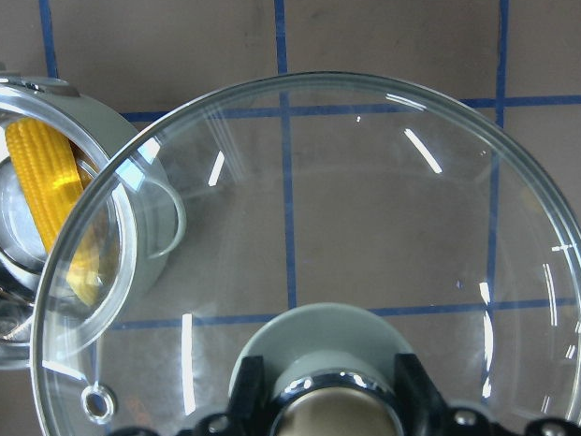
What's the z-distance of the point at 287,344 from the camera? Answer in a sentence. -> Relative to the camera, the point at 287,344 sits at a depth of 14.9 centimeters.
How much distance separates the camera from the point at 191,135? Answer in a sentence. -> The point at 191,135 is at a depth of 19.0 centimeters.
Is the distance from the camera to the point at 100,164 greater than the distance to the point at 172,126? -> yep
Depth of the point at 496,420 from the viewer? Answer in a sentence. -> The range from the camera to the point at 496,420 is 37.6 centimeters.
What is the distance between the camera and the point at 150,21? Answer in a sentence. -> The point at 150,21 sits 44.6 centimeters from the camera.
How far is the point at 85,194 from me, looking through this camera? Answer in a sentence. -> The estimated depth of the point at 85,194 from the camera is 17.7 centimeters.
